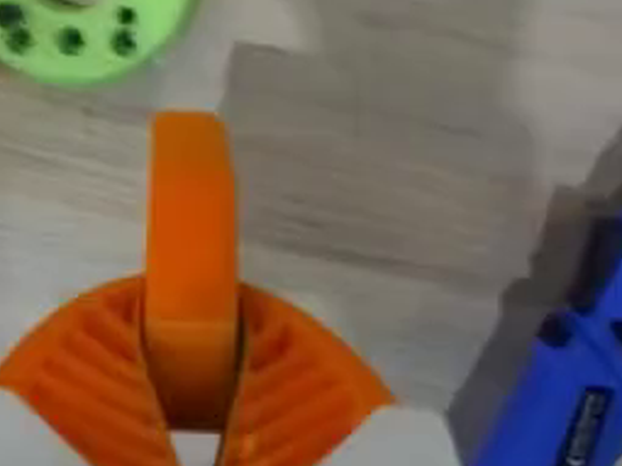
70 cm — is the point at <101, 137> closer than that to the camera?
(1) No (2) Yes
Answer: 2
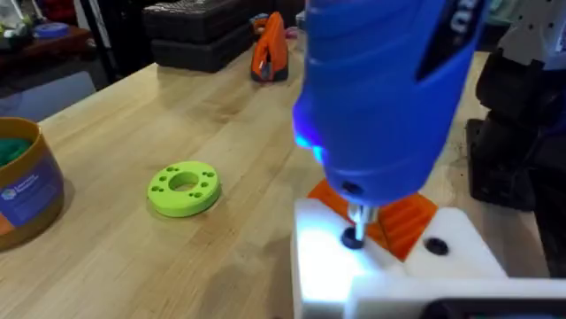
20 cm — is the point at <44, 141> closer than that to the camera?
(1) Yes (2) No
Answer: 2
